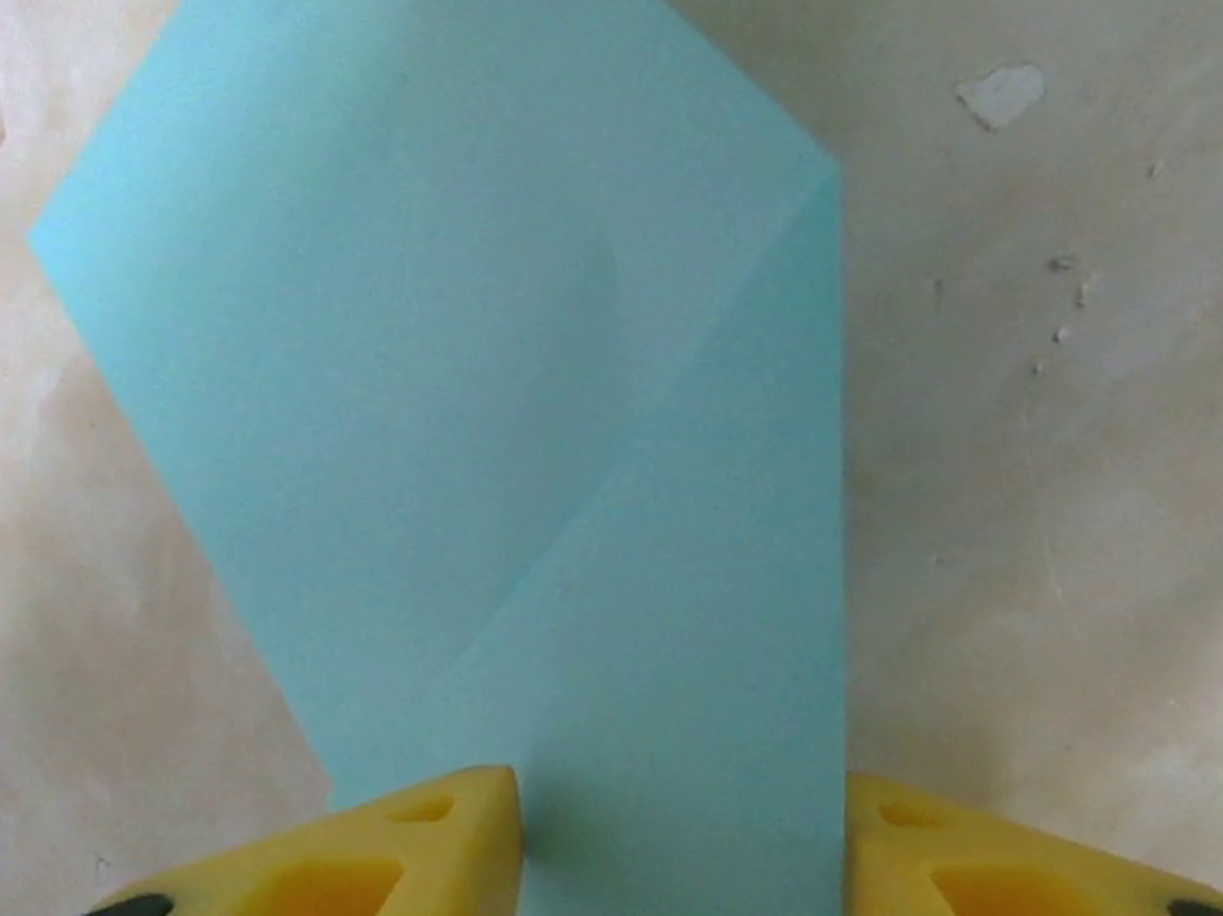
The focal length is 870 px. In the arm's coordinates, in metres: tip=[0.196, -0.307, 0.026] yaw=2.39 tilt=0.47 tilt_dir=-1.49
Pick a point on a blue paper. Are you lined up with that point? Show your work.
Blue paper: at (441, 266)
Going straight down, the gripper lands at: (674, 800)
Error right in the picture ≈ -0.035 m
Error up in the picture ≈ 0.061 m
Picture right, in the arm's axes = (cos(yaw), sin(yaw)) = (cos(2.39), sin(2.39)) = (-0.731, 0.683)
Picture up, in the arm's axes = (-sin(yaw), cos(yaw)) = (-0.683, -0.731)
Move = error right × picture right + error up × picture up = -0.035 × (-0.731, 0.683) + 0.061 × (-0.683, -0.731) = (-0.016, -0.068) m
New position = tip + move = (0.196, -0.307) + (-0.016, -0.068) = (0.180, -0.375) m
Distance to move = √((-0.016)² + (-0.068)²) = 0.070 m
Lined up (within 0.02 m)? 0.070 ≥ 0.02, so no
